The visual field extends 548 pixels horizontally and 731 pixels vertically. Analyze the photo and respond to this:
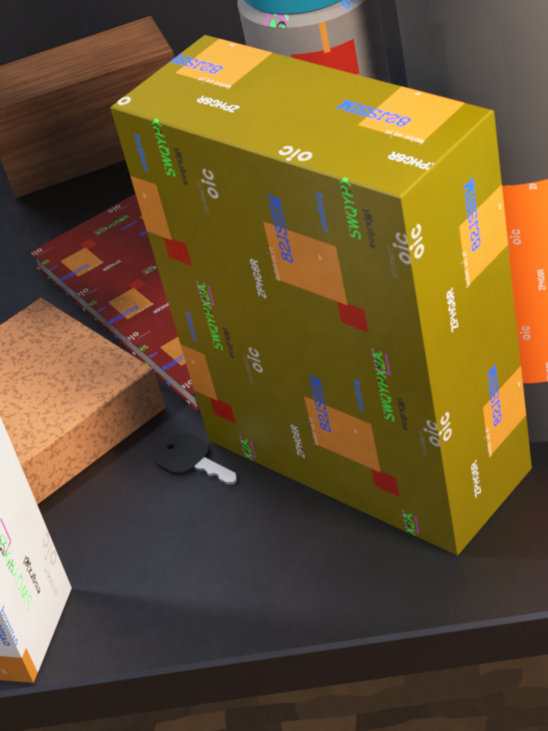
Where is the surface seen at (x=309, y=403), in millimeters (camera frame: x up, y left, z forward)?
(-18, -16, 715)

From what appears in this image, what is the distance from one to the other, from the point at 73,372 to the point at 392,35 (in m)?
0.726

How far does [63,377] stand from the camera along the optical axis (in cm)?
81.6

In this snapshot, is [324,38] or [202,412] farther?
[324,38]

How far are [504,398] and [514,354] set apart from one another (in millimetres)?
21

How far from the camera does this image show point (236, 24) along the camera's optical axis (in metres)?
1.424

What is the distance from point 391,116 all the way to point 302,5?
27.3 cm

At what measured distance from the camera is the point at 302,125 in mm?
630

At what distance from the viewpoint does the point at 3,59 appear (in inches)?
56.65

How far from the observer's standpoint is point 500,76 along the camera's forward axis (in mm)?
624

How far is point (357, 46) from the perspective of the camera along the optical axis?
2.944 ft

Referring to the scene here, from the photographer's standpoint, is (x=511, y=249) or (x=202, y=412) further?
(x=202, y=412)

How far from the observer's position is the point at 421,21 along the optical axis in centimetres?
62.5

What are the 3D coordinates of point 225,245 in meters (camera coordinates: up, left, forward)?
(0.052, 0.021, 0.679)

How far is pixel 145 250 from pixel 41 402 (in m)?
0.149

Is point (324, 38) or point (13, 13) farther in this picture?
point (13, 13)

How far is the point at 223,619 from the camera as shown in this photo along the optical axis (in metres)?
0.713
